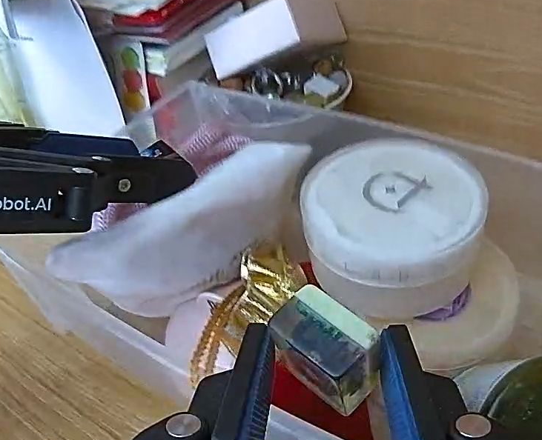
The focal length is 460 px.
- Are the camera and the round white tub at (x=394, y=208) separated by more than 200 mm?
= no
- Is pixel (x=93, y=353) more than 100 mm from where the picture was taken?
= yes
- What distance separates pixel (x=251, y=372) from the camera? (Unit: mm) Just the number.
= 96
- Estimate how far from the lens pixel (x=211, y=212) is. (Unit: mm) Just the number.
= 172
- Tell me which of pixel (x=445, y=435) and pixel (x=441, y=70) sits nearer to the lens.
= pixel (x=445, y=435)
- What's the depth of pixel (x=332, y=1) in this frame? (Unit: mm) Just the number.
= 309
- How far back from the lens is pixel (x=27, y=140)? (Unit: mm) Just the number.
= 189
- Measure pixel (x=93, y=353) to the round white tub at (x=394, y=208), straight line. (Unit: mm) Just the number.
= 186
